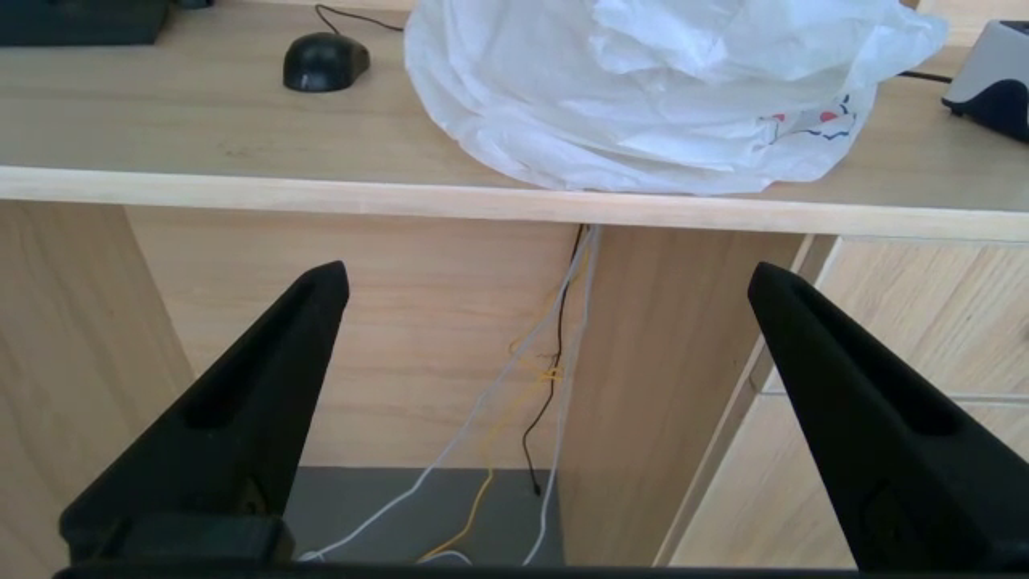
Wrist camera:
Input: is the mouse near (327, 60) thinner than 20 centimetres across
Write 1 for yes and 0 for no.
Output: 1
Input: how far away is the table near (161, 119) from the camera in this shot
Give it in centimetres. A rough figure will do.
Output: approx. 32 centimetres
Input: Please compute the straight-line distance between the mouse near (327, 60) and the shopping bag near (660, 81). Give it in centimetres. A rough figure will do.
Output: approx. 27 centimetres
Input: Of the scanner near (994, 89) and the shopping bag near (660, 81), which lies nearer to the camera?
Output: the shopping bag
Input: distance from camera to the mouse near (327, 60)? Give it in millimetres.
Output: approx. 378 millimetres
